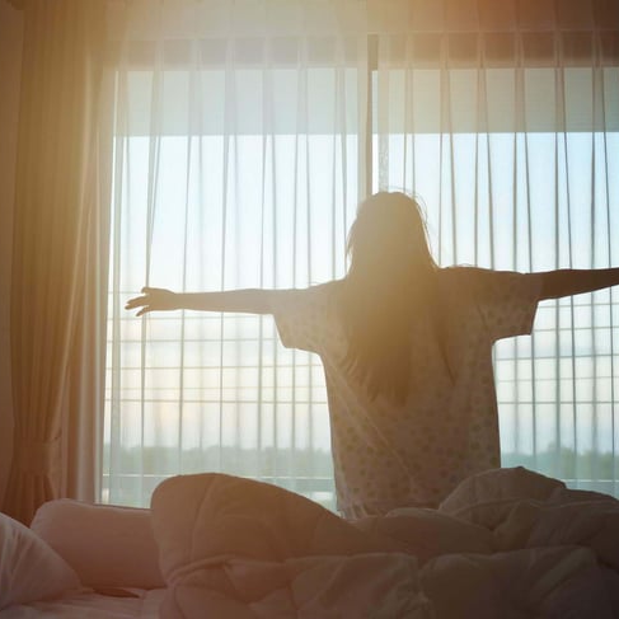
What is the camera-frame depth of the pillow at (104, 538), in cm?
190.0
